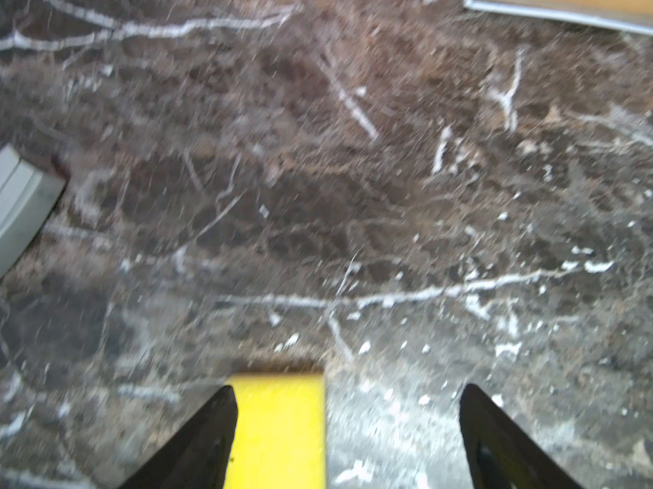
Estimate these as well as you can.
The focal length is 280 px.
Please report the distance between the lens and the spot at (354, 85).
Approximately 9.4in.
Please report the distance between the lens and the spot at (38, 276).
Approximately 9.5in.
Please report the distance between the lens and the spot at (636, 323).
Approximately 7.8in.
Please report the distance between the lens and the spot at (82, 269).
Approximately 9.4in.
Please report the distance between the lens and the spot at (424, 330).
Approximately 8.3in.
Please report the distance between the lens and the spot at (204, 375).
Approximately 8.7in.
